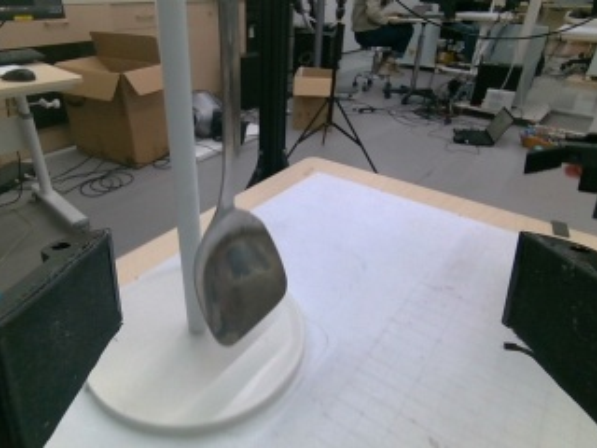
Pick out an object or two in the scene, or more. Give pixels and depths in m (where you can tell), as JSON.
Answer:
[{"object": "spatula", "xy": [243, 271]}, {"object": "white pole", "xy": [178, 157], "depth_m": 0.291}]

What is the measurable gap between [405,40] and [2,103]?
3.181 meters

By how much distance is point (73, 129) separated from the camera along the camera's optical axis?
2.320 meters

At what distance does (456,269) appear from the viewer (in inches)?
20.18

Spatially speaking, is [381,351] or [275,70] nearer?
[381,351]

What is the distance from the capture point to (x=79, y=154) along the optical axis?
237.8 centimetres

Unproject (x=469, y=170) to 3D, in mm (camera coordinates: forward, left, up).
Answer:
(2422, -985, 310)

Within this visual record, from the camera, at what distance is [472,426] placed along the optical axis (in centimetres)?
33.1

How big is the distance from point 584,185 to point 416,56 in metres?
3.744

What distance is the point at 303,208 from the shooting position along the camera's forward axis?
629mm

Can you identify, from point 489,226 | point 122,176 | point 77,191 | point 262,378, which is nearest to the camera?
point 262,378

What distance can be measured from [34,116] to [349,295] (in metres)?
2.475

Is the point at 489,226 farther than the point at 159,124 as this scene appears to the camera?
No

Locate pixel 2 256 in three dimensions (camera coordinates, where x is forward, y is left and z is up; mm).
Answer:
(1478, 1143, -126)

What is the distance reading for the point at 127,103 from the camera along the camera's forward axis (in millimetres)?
2031

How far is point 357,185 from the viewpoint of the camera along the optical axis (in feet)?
2.315

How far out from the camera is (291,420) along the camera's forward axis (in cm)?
32.4

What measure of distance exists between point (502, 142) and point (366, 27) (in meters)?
1.599
